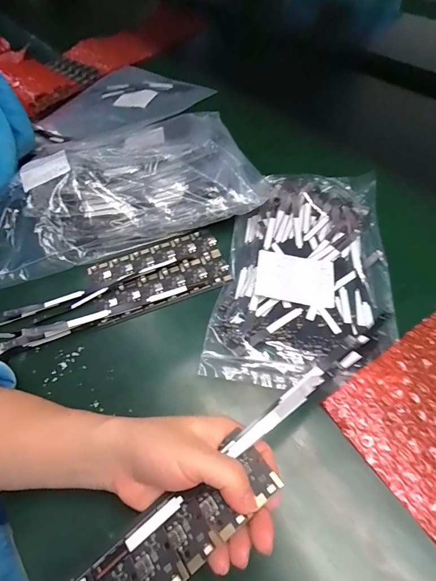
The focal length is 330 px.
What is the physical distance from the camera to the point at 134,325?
0.301 meters

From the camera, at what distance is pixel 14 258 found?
1.071 feet

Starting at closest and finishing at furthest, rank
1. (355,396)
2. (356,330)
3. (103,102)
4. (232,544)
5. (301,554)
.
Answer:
1. (232,544)
2. (301,554)
3. (355,396)
4. (356,330)
5. (103,102)

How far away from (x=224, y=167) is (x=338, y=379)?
234mm

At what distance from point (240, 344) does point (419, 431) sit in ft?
0.450

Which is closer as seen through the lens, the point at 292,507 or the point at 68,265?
the point at 292,507

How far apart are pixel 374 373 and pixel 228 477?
0.140 metres

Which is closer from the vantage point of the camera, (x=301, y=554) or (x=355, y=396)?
(x=301, y=554)

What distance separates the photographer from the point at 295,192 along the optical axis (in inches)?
13.65

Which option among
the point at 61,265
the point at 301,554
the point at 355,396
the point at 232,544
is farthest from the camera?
the point at 61,265

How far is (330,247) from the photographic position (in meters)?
0.323

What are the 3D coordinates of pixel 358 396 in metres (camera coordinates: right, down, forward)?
(0.102, 0.078, 0.238)

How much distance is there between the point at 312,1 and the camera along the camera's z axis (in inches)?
47.91

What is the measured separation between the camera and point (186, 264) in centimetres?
33.0

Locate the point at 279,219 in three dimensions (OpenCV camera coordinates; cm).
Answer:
(6.5, -7.4, 34.1)

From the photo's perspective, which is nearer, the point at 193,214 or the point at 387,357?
the point at 387,357

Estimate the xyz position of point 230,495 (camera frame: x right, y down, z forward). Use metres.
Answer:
(0.007, 0.106, 0.169)

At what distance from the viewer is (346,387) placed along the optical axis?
0.243m

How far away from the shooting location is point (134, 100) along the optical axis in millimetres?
540

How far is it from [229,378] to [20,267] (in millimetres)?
237

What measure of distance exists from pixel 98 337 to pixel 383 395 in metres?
0.239

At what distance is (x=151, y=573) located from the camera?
174mm

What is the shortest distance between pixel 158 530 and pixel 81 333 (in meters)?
0.175
